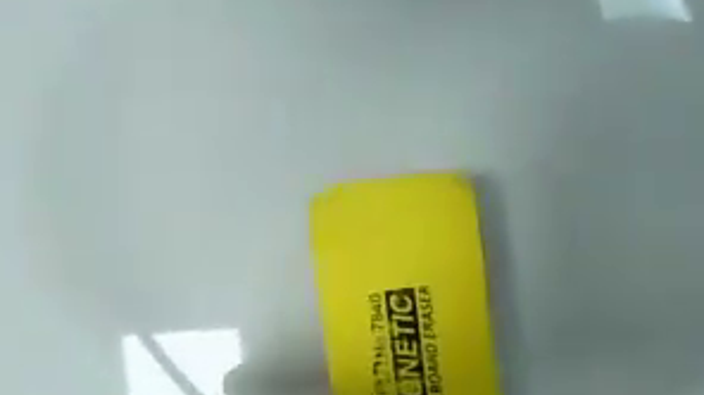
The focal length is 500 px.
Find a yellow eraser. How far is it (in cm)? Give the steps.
Location: (403, 284)
Opposite edges: (329, 367), (492, 347)
Span in the image = √((492 − 329)² + (367 − 347)²) = 164 px
Physical span ≈ 4.7 cm
Depth = focal length × physical span ÷ span in the image = 500 × 4.7 ÷ 164 = 14.3 cm
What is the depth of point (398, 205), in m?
0.145
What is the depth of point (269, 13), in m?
0.181
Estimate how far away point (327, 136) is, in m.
0.174
